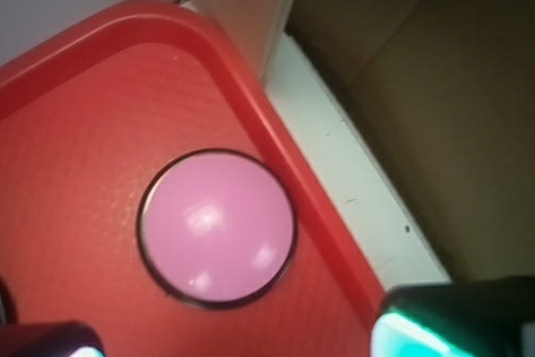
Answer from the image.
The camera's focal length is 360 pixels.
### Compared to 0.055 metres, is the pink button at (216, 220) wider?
yes

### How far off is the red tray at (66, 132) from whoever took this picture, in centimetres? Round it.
20 centimetres

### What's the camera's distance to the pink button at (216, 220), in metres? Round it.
0.17 metres

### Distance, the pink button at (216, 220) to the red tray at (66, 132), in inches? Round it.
4 inches

